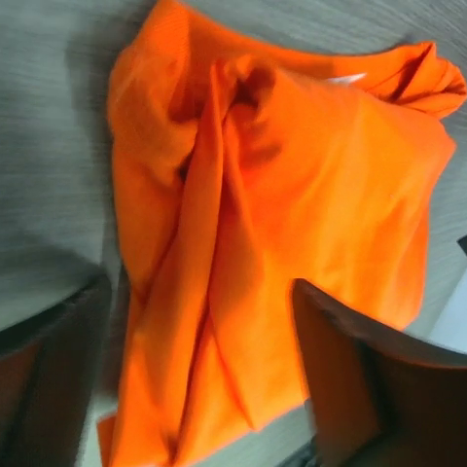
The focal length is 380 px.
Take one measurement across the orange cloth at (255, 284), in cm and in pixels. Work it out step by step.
True size ≈ 17.8 cm
Opposite edges: (229, 441), (294, 52)
Apparent size = sqrt((294 - 229)^2 + (441 - 52)^2) = 394 px
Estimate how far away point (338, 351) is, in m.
0.089
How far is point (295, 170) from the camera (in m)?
0.146
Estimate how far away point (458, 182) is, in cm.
38.5
